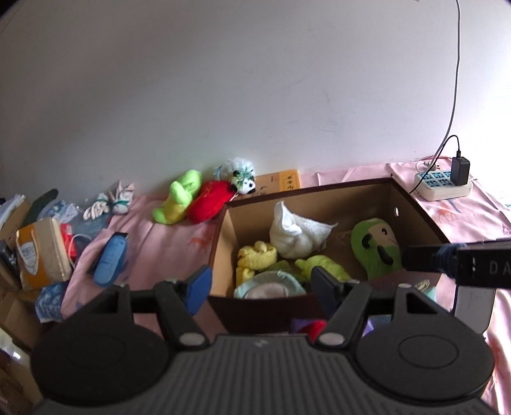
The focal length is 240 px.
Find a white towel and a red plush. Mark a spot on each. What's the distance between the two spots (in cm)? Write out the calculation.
White towel: pixel (297, 233), depth ~ 37.8 cm
Red plush: pixel (211, 201), depth ~ 58.9 cm
Difference across the image ~ 19.5 cm
Depth difference = 58.9 - 37.8 = 21.1 cm
Straight-line distance = sqrt(difference across the image**2 + depth difference**2) = sqrt(19.5**2 + 21.1**2) = 28.7 cm
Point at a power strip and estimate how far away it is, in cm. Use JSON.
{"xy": [442, 184], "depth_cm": 46.2}
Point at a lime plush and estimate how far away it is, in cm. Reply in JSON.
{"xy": [178, 198], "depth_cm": 57.2}
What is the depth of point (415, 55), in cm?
46.9
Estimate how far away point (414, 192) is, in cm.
51.7
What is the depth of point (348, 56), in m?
0.508
